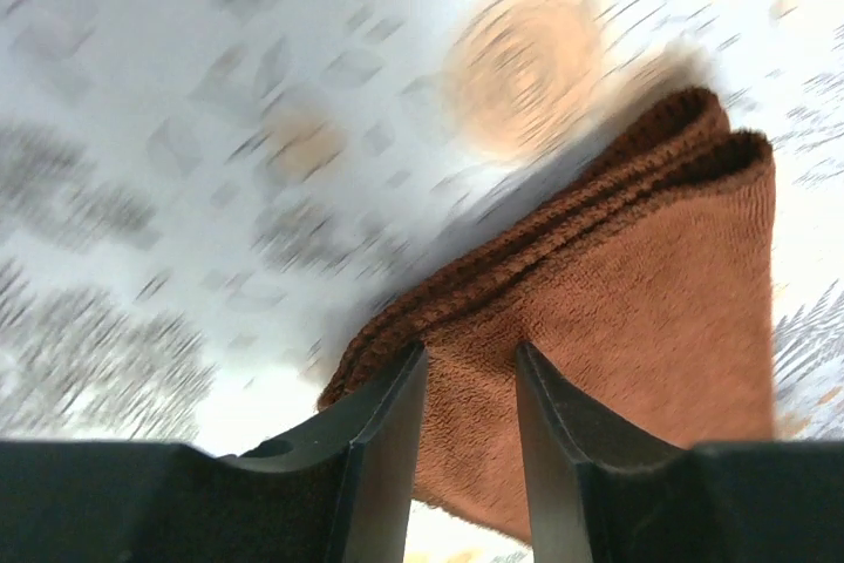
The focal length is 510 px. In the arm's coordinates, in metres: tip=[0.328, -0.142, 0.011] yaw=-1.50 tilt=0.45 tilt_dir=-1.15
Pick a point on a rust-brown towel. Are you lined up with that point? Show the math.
Rust-brown towel: at (623, 280)
Going straight down, the gripper lands at: (469, 352)
Offset right in the image ≈ 0.051 m
Offset up in the image ≈ 0.012 m
Image right, in the arm's axes = (cos(yaw), sin(yaw)) = (cos(-1.50), sin(-1.50)) = (0.071, -0.997)
Image up, in the arm's axes = (-sin(yaw), cos(yaw)) = (0.997, 0.071)
Move = offset right × image right + offset up × image up = 0.051 × (0.071, -0.997) + 0.012 × (0.997, 0.071) = (0.016, -0.050) m
New position = tip + move = (0.328, -0.142) + (0.016, -0.050) = (0.344, -0.192) m
Distance to move = √(0.016² + (-0.050)²) = 0.052 m
Lined up (within 0.02 m)? 0.052 ≥ 0.02, so no
